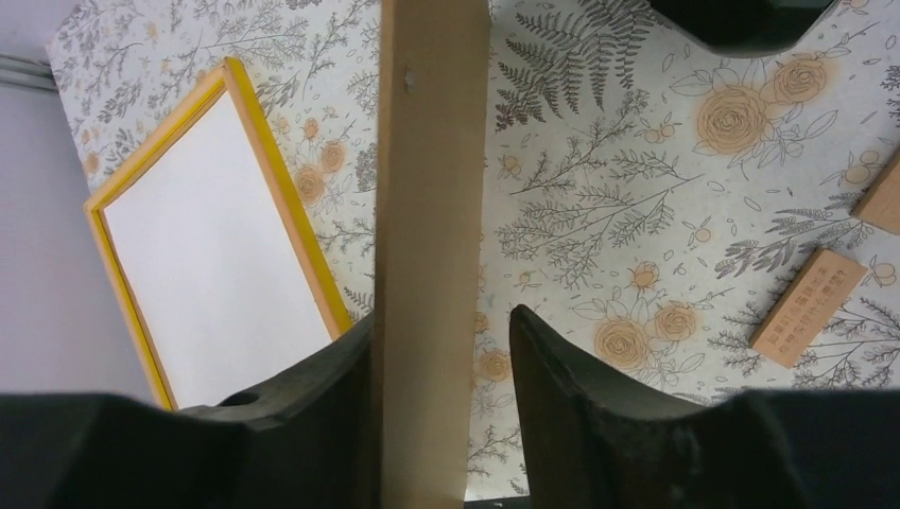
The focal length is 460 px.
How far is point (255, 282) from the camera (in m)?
0.51
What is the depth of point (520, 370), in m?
0.14
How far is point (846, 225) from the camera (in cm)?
27.9
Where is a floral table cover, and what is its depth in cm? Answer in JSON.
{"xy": [682, 161], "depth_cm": 31.4}
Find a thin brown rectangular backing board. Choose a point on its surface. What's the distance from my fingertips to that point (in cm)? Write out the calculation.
Where the fingertips would meet: at (452, 316), depth: about 14.9 cm
Thin brown rectangular backing board: at (829, 276), depth: about 27.4 cm
Ahead = object depth - fingertip depth = 27.4 - 14.9 = 12.5 cm
Right of the fingertips: about 22.8 cm
Down from the fingertips: about -0.8 cm
Distance = sqrt(ahead^2 + right^2 + down^2) = sqrt(12.5^2 + 22.8^2 + (-0.8)^2) = 26.0 cm
